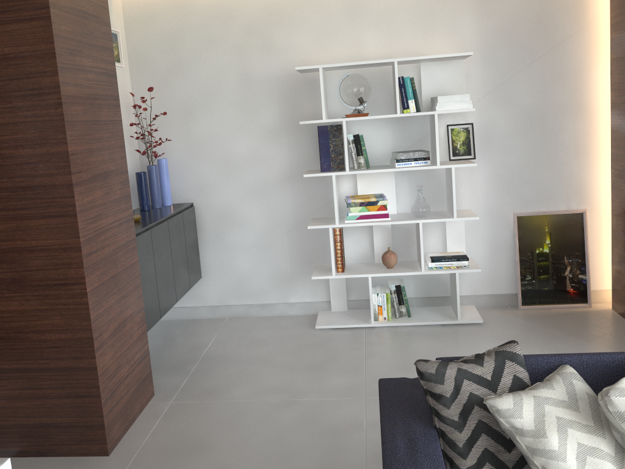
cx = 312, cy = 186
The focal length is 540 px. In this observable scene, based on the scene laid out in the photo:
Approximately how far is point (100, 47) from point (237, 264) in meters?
1.99

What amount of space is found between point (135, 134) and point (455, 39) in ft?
7.94

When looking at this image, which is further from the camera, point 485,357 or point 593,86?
point 593,86

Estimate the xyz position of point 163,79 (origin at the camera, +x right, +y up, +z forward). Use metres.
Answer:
(-1.10, 0.79, 3.98)

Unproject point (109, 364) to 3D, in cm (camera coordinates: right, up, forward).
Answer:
(-96, -84, 255)

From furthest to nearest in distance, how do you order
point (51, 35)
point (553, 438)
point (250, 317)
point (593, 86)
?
point (250, 317), point (593, 86), point (51, 35), point (553, 438)

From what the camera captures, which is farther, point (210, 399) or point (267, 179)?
point (267, 179)

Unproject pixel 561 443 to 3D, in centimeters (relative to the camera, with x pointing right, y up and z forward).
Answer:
(70, -72, 151)

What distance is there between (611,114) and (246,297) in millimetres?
2884

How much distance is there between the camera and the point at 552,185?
381 centimetres

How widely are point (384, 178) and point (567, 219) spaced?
1325 mm

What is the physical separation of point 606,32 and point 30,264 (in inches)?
147

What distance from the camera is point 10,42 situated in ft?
7.47

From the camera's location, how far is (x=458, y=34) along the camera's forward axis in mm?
3740

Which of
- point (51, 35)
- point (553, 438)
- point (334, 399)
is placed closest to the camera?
point (553, 438)

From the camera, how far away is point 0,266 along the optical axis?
242cm

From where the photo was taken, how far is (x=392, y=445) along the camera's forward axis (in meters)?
1.58

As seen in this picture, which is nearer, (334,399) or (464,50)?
(334,399)

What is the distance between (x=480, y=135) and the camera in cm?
382

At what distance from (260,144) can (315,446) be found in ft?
7.11

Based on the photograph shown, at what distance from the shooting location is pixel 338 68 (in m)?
3.67

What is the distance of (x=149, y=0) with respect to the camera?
12.8 feet

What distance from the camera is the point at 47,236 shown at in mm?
2376
